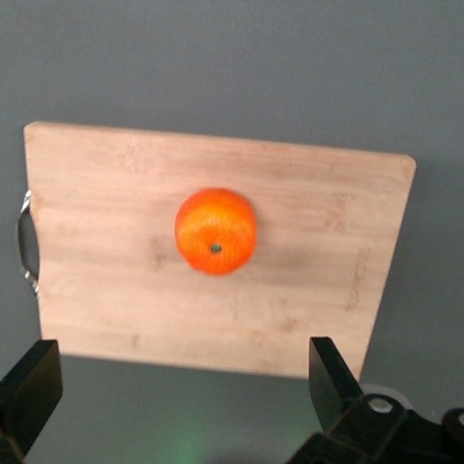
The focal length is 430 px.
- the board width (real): 32.6 centimetres
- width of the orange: 6.3 centimetres
